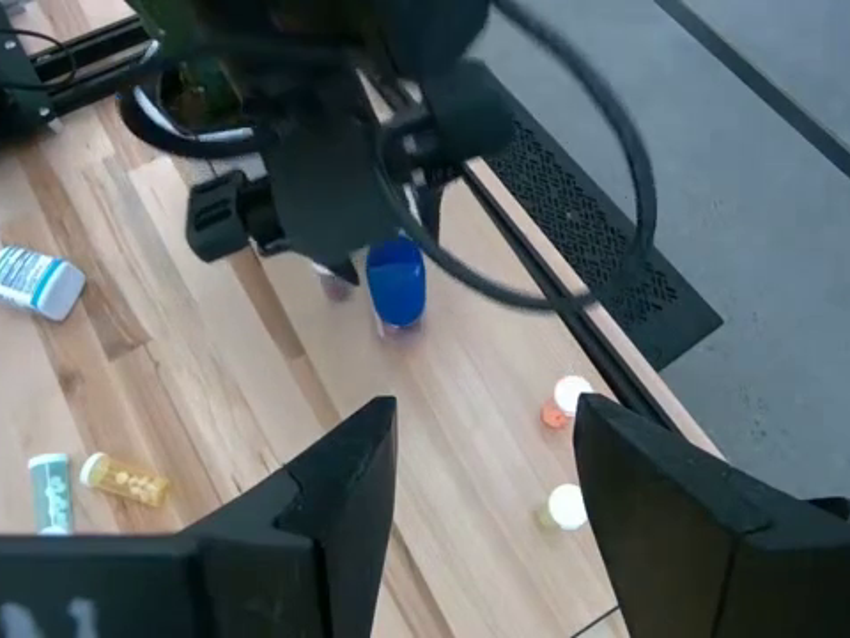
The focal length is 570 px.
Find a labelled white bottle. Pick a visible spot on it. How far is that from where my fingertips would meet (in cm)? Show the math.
Where the fingertips would meet: at (486, 420), depth ≈ 10.9 cm
Labelled white bottle: at (23, 277), depth ≈ 48.9 cm
Forward = object depth - fingertip depth = 48.9 - 10.9 = 38.0 cm
Right of the fingertips ≈ -36.1 cm
Down from the fingertips ≈ -5.7 cm
Total distance = sqrt(forward^2 + right^2 + down^2) = sqrt(38.0^2 + (-36.1)^2 + (-5.7)^2) = 52.7 cm
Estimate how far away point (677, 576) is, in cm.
6.9
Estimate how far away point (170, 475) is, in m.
0.467
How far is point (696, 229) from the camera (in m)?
1.573
